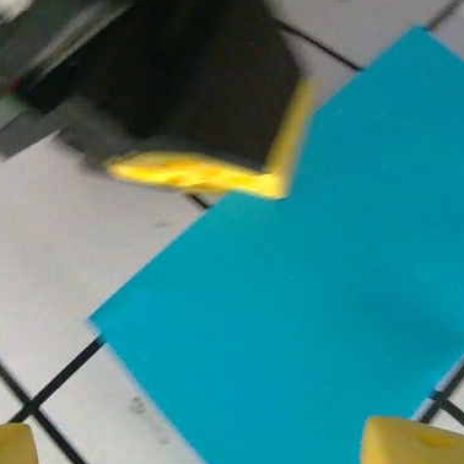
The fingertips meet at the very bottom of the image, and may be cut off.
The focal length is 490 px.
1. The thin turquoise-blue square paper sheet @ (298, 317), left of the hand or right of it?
right
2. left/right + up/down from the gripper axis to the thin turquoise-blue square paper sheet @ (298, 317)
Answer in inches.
right by 1.5 inches, down by 0.8 inches
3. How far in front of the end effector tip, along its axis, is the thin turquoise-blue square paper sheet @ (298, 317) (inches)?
3.1 inches
